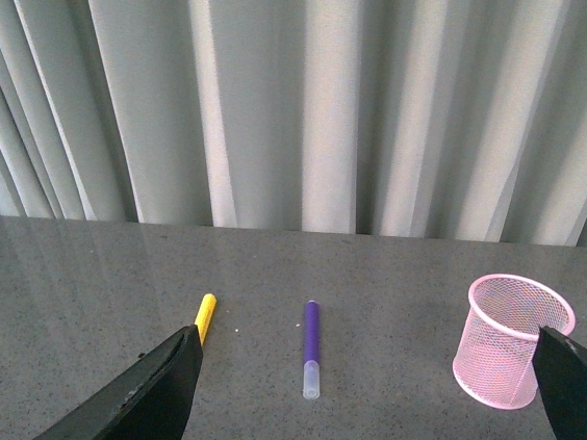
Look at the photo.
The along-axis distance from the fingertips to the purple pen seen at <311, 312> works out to 12.0in.
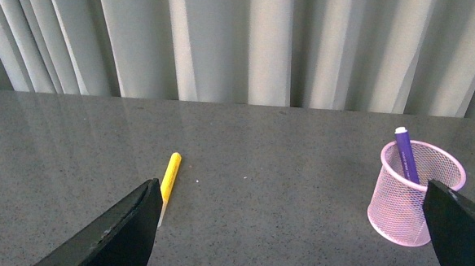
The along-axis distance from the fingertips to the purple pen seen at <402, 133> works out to 9.7in.
